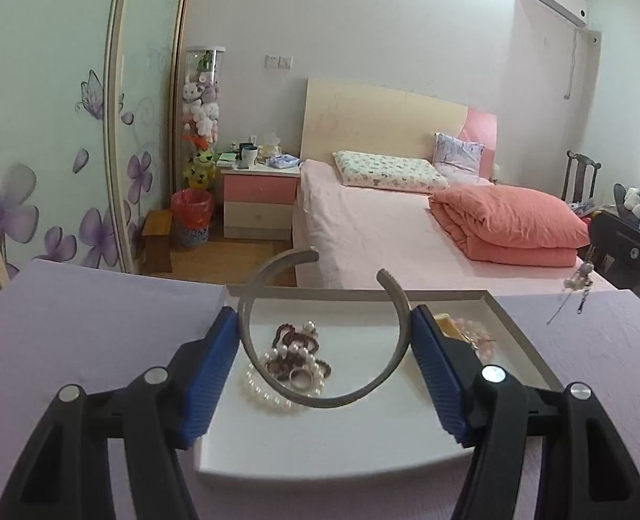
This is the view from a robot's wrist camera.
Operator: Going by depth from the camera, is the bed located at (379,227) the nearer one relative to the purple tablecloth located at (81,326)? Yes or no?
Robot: no
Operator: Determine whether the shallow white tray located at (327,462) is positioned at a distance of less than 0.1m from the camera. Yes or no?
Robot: no
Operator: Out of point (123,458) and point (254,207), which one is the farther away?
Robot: point (254,207)
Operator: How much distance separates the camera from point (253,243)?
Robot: around 1.96m
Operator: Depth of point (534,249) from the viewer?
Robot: around 1.15m
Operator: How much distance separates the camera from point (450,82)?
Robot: around 1.94m
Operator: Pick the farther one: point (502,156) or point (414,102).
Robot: point (502,156)
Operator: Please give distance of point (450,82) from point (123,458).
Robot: around 2.53m
